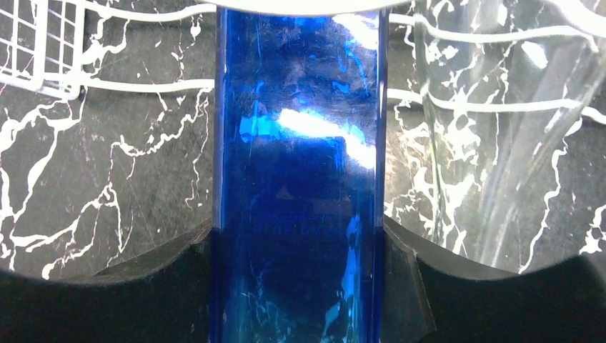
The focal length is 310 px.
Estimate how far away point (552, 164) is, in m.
0.18
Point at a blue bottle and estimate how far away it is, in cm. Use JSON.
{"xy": [301, 66], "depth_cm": 10.2}
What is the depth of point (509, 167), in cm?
17.7
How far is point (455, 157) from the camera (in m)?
0.18
